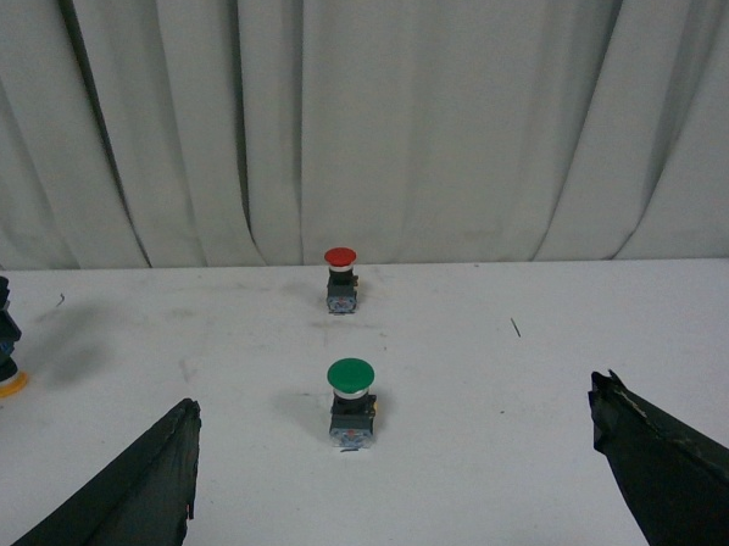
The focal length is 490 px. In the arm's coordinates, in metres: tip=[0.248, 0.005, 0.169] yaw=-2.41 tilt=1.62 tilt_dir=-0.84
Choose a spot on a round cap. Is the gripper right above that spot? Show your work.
Round cap: at (351, 374)
Spot straight below the gripper: below the picture
Error right in the picture ~ -0.004 m
Error up in the picture ~ 0.241 m
Picture right, in the arm's axes = (cos(yaw), sin(yaw)) = (cos(-2.41), sin(-2.41)) = (-0.744, -0.668)
Picture up, in the arm's axes = (-sin(yaw), cos(yaw)) = (0.668, -0.744)
Move = error right * picture right + error up * picture up = -0.004 * (-0.744, -0.668) + 0.241 * (0.668, -0.744) = (0.164, -0.177) m
New position = tip + move = (0.248, 0.005) + (0.164, -0.177) = (0.412, -0.172) m
Distance to move = sqrt(0.164**2 + (-0.177)**2) = 0.241 m
Lined up (within 0.02 m)? 0.241 >= 0.02, so no
